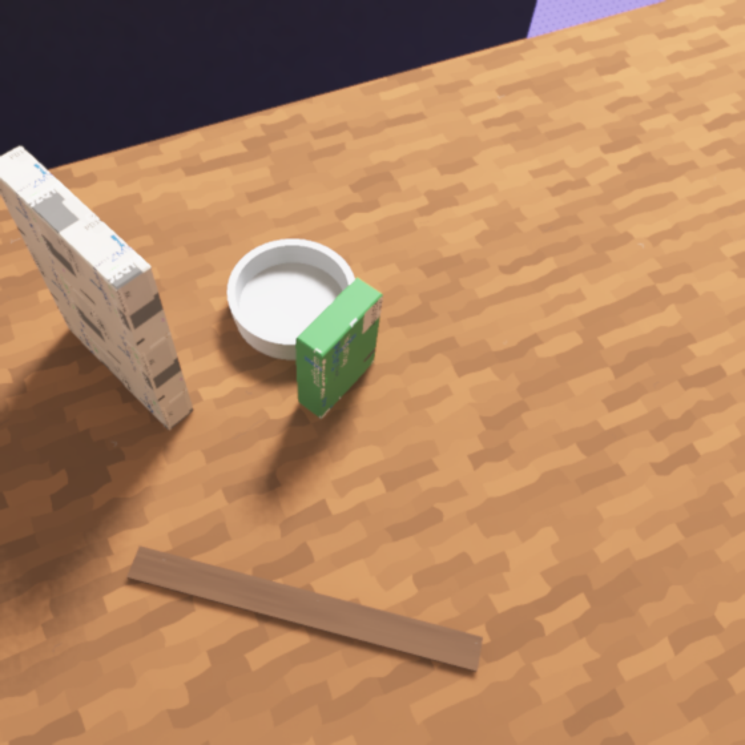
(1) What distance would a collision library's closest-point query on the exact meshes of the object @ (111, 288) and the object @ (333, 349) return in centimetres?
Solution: 5.3cm
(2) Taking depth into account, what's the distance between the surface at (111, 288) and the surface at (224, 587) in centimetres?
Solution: 14.7cm
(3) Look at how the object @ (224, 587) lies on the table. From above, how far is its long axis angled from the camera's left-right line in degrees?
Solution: 14 deg
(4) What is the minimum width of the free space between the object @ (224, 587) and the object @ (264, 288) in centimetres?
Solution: 11.4cm
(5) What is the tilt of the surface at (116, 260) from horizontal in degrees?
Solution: 0 deg
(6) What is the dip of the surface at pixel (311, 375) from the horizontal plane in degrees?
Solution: 90 deg
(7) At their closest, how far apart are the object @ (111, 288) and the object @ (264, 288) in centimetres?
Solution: 4.5cm
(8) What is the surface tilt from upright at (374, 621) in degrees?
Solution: 90 deg
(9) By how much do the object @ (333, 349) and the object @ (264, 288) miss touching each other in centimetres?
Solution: 0.5cm
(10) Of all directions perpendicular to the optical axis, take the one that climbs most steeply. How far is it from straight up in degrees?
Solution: 60 deg
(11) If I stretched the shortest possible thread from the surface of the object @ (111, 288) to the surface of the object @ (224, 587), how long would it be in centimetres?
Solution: 6.0cm
